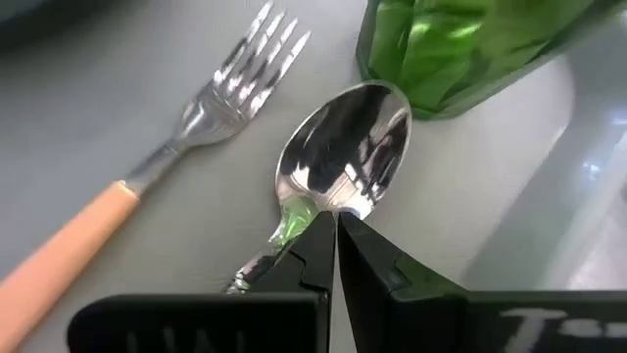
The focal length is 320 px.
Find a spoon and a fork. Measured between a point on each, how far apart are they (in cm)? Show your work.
Spoon: pixel (343, 153), depth ≈ 12.6 cm
Fork: pixel (225, 106), depth ≈ 13.2 cm
Offset across the image ≈ 5.2 cm
Depth offset = 13.2 - 12.6 = 0.6 cm
Straight-line distance = sqrt(offset across the image^2 + depth offset^2) = sqrt(5.2^2 + 0.6^2) = 5.2 cm
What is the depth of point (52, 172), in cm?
12.5
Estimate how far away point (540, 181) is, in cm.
13.9
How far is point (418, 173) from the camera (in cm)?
13.7
